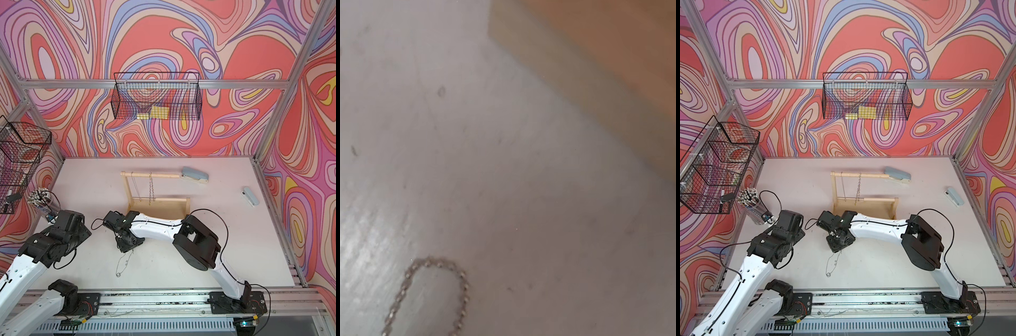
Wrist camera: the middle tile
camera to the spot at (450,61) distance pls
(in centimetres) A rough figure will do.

Looks like 8cm.

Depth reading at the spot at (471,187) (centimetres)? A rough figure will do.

The camera is 9cm from the spot at (471,187).

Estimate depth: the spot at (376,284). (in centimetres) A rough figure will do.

I'd estimate 9cm.

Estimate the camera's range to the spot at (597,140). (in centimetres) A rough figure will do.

9cm or so.

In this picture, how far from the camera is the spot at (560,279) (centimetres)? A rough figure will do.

About 9cm from the camera.

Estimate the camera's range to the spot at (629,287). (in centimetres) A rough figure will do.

About 9cm.

